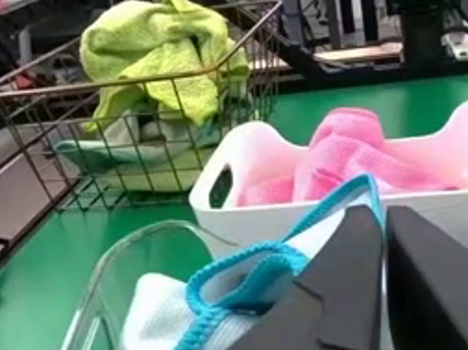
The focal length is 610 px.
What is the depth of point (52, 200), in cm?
57.1
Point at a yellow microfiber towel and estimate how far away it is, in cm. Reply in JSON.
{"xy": [150, 39], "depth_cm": 54.6}
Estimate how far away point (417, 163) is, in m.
0.45
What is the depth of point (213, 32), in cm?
52.6
